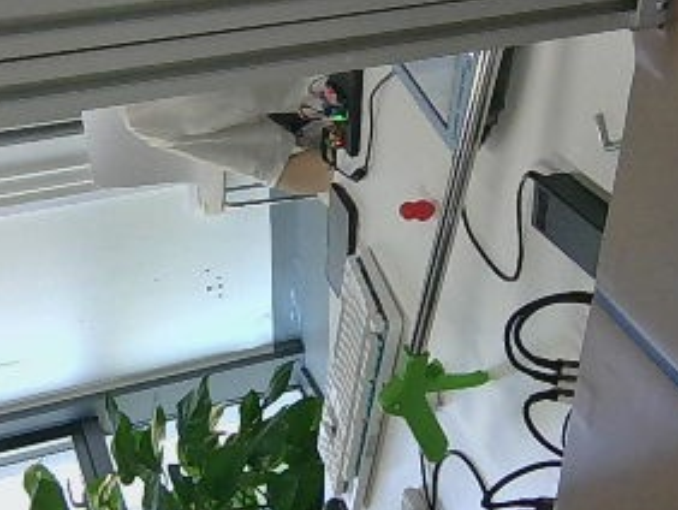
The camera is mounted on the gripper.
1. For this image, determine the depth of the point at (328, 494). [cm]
172.9
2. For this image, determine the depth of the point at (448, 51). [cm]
58.3
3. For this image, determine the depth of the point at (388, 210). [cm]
129.5
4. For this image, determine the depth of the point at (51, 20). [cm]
50.3
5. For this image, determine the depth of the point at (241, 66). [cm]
54.5
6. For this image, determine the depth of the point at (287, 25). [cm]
54.1
